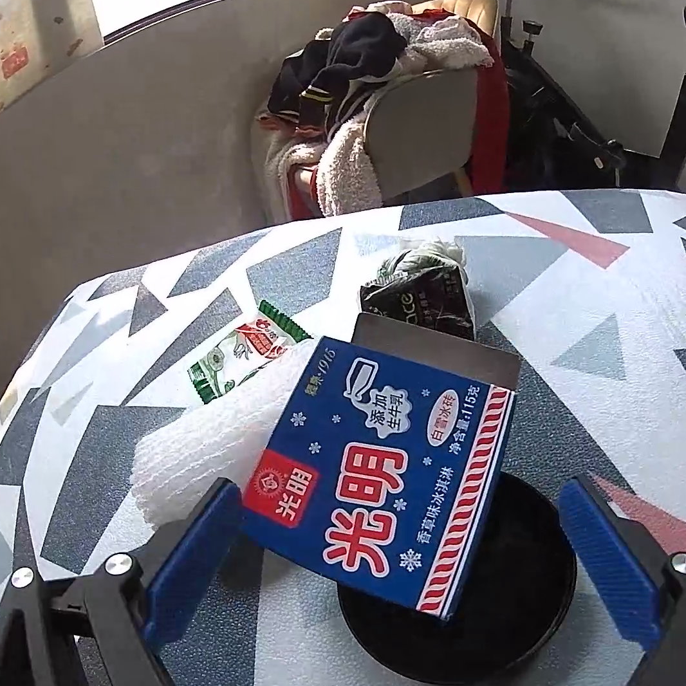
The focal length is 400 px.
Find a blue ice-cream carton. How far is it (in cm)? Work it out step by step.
Location: (383, 475)
Edge pixels: (279, 419), (492, 492)
Apparent span = √((492 - 279)² + (492 - 419)²) = 225 px
Physical span ≈ 7.8 cm
Depth = focal length × physical span / apparent span = 400 × 7.8 / 225 = 13.9 cm
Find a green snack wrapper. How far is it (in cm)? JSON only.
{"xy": [242, 359], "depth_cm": 23.9}
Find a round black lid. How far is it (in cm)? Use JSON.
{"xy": [467, 610], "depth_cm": 13.0}
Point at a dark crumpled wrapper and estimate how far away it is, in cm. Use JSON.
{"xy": [422, 295], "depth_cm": 23.5}
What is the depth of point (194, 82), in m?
0.753
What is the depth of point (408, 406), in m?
0.138
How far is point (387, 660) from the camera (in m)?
0.117
